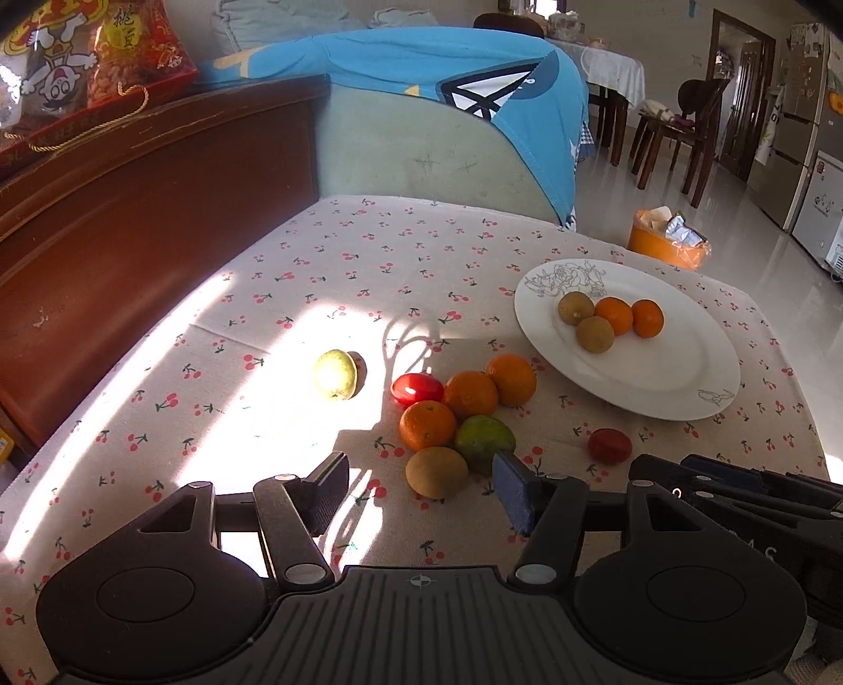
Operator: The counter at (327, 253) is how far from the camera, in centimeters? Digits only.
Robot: 37.1
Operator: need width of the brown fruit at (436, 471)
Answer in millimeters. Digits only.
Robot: 32
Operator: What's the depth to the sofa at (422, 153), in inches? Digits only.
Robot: 16.5
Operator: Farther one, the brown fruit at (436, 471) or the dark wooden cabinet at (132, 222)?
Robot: dark wooden cabinet
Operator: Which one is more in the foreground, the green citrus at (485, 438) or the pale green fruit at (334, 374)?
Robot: green citrus
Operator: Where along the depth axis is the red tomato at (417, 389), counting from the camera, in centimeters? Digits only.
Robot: 23.0
